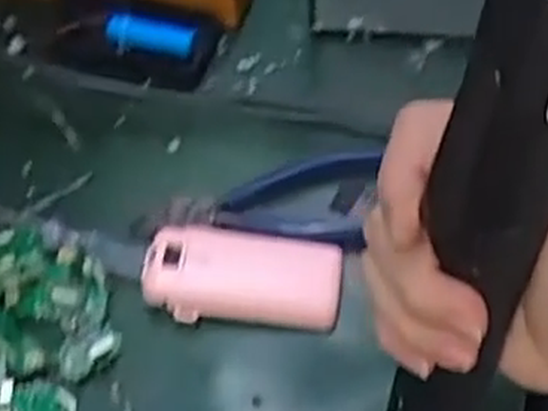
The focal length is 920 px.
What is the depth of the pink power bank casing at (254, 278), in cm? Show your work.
Edges: (140, 271), (342, 285)
True size ≈ 9.9 cm
Apparent size = √((342 - 140)² + (285 - 271)²) = 202 px
Depth = focal length · true size / apparent size = 920 · 9.9 / 202 = 45.1 cm
